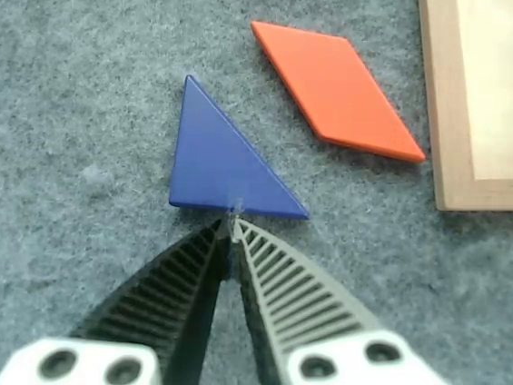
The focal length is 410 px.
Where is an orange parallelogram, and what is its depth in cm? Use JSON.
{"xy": [335, 103], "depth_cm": 13.3}
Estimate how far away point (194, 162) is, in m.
0.135
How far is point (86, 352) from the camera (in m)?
0.072
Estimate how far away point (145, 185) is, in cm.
14.6
